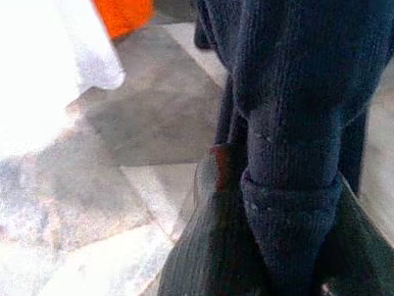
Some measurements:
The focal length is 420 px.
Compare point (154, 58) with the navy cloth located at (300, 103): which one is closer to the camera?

navy cloth located at (300, 103)

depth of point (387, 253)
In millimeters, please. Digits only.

61

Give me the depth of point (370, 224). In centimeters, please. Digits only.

7

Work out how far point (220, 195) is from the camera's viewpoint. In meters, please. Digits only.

0.07

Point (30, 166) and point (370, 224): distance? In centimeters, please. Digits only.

91

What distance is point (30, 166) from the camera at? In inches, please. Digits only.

35

